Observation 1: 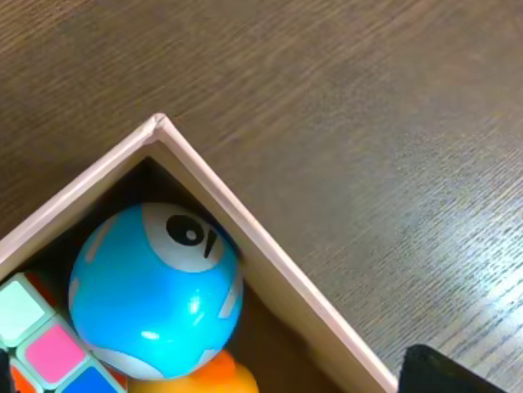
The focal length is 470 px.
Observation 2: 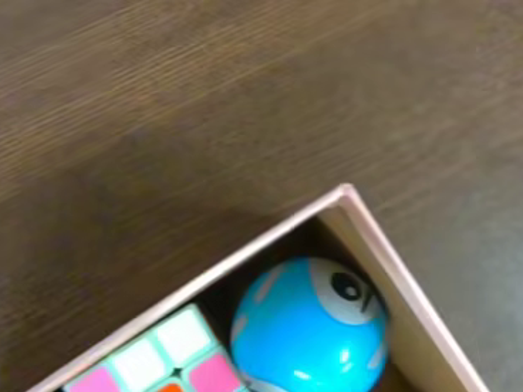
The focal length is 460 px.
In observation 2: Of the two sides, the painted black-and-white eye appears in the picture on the right.
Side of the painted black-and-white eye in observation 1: left.
